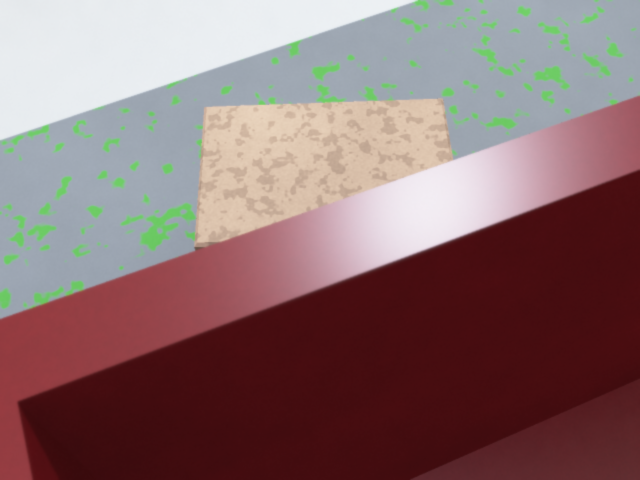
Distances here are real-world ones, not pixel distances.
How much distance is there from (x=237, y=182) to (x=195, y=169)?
0.208ft

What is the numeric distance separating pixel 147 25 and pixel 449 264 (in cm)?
168.0

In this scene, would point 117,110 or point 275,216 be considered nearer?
point 275,216

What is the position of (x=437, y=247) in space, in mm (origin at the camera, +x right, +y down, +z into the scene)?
(14, 1, 85)

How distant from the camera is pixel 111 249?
22.7cm

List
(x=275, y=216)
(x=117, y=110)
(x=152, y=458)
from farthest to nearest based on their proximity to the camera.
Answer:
(x=117, y=110), (x=275, y=216), (x=152, y=458)

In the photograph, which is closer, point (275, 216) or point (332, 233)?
point (332, 233)

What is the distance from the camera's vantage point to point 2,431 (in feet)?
0.241

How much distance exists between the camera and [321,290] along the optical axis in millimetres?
82

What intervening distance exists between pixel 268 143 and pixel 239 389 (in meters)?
0.106

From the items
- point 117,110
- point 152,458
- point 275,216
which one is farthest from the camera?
point 117,110

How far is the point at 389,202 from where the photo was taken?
0.088 meters

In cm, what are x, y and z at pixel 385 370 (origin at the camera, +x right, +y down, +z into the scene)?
(1.0, 2.0, 11.2)

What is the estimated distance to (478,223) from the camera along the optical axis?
0.086m

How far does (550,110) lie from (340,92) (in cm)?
7.4

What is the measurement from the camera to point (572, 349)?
14.6 cm

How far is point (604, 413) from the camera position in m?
0.193

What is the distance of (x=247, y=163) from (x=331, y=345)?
100mm

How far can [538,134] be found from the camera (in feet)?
0.306

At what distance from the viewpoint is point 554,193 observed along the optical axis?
8.8 cm

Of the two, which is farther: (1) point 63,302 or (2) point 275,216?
(2) point 275,216

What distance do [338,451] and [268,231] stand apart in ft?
0.219

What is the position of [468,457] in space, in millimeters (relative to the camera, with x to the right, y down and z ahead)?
(38, 56, 187)
